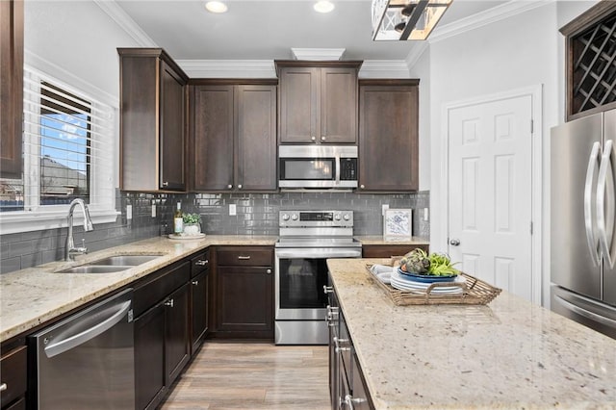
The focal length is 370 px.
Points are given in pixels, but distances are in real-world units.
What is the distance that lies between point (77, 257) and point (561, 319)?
99.8 inches

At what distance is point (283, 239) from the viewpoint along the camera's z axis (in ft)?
12.3

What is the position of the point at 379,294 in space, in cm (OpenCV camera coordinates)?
(28, 35, 145)

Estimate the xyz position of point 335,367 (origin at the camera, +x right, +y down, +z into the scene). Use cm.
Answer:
(13, 79, 183)

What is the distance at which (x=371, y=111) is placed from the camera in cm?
380

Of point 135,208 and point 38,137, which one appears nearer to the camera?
point 38,137

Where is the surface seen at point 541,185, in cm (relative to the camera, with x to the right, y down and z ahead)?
(175, -15, 281)

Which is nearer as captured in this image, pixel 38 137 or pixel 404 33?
pixel 404 33

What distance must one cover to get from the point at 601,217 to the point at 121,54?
11.2 ft

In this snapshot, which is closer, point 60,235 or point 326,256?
point 60,235

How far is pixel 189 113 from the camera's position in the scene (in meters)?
3.77

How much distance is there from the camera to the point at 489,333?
102 cm

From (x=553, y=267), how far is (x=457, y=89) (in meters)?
1.64

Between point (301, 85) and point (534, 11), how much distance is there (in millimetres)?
1989

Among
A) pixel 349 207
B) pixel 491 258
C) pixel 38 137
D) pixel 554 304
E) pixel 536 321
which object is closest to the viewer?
pixel 536 321

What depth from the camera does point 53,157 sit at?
2.26 m

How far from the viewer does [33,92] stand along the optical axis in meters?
2.04

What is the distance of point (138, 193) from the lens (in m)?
3.34

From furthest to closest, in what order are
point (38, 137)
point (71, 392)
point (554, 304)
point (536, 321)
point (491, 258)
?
1. point (491, 258)
2. point (554, 304)
3. point (38, 137)
4. point (71, 392)
5. point (536, 321)

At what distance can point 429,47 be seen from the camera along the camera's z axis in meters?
3.41

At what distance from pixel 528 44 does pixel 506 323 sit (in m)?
2.62

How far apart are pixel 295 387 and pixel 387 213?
6.77ft

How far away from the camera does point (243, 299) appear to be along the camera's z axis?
3449 millimetres
